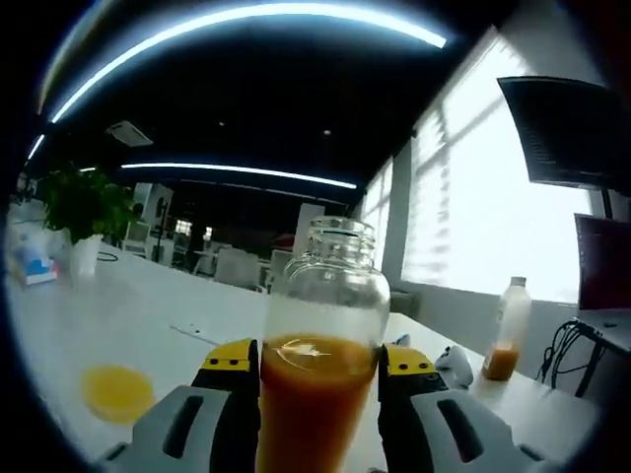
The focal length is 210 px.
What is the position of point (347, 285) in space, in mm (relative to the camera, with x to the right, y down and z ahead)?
(11, 20, 96)

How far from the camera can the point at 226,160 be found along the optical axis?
146.34 inches

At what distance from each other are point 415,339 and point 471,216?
102.6 centimetres

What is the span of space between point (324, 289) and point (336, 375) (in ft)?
0.146

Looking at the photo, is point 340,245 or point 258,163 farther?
point 258,163

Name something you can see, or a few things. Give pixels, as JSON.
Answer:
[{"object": "Petri dish", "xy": [116, 391]}, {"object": "table", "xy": [119, 315]}]

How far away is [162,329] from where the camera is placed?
11.15 inches

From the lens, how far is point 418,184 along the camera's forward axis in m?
1.972

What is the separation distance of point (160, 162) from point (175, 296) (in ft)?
16.130

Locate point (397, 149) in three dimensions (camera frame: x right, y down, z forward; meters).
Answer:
(1.101, -1.412, 2.782)

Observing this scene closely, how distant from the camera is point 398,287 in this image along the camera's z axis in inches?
78.76

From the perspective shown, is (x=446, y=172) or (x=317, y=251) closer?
(x=317, y=251)

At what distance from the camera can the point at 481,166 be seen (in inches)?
40.48

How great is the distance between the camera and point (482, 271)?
943mm

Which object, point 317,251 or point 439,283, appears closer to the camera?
point 317,251

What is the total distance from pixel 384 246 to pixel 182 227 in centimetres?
424.2

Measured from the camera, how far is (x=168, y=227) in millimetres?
3800

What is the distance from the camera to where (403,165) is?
8.093 ft
